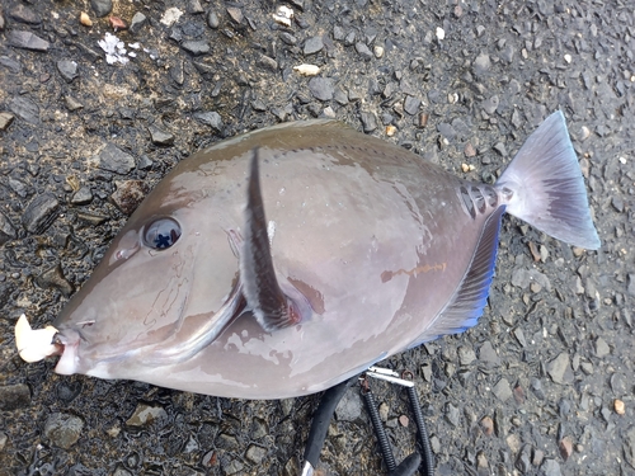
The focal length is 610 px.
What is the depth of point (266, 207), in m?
0.354
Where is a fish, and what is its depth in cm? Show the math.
Position in the image: (305, 263)
Edge pixels: (15, 339), (584, 187)
Span in the image = √((584 - 15)² + (339 - 187)²) = 589 px
Physical span ≈ 35.0 cm
Depth = focal length · physical span / span in the image = 610 · 35.0 / 589 = 36.2 cm
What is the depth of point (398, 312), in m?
0.396
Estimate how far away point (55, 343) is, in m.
0.325
